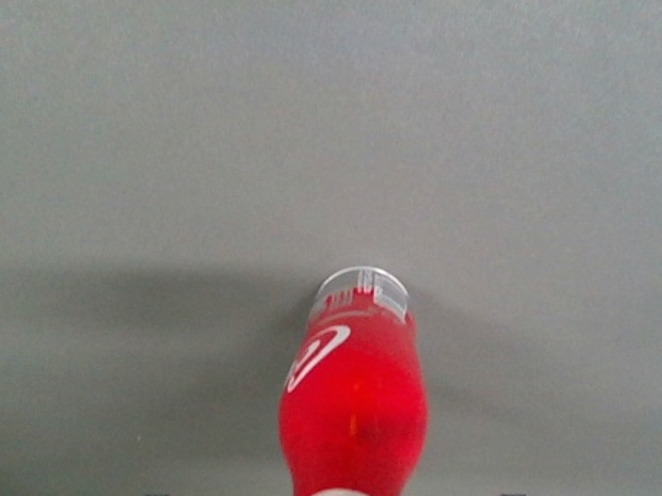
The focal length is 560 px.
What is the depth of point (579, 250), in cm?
28.5
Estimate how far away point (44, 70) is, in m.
0.257
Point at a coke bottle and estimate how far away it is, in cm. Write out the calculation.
Position in the image: (352, 397)
Endpoints: (284, 454), (417, 455)
Size in pixels = √((417 − 284)² + (455 − 454)²) = 133 px
True size ≈ 4.0 cm
Distance from the camera = focal length × true size ÷ size in pixels = 560 × 4.0 ÷ 133 = 16.8 cm
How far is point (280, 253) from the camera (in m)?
0.286
